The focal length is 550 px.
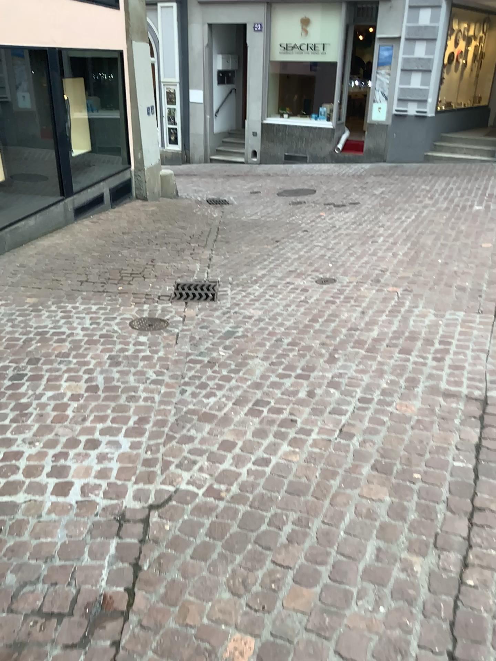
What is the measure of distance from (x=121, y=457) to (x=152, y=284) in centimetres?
255

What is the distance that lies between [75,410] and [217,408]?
2.45 feet

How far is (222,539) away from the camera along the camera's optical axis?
6.72 ft

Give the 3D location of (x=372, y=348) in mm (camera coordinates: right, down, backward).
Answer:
(802, 162, -3531)

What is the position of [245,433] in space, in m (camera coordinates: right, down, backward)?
(-0.01, 0.54, -2.69)

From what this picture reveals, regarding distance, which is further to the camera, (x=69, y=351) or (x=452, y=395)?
(x=69, y=351)

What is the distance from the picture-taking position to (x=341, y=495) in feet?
7.33

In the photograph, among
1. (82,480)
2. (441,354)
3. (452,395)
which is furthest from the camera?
(441,354)

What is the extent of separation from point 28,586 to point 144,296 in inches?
115

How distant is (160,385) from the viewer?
317 centimetres

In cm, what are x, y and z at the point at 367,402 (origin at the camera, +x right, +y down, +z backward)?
(63, 42, -291)

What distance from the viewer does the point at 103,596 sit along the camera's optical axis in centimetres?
183

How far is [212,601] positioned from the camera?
1.78 metres

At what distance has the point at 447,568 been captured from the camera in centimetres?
187

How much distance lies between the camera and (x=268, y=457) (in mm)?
2506

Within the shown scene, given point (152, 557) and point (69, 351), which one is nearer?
point (152, 557)

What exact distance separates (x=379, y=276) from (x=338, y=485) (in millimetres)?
2964

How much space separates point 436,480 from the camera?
229 cm

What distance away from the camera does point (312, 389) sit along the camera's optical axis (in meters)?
3.07

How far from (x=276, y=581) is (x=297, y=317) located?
246 centimetres

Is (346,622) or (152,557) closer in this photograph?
(346,622)

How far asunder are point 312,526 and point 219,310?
2.45m

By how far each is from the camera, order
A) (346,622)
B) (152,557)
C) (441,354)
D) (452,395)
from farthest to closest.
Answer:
(441,354)
(452,395)
(152,557)
(346,622)
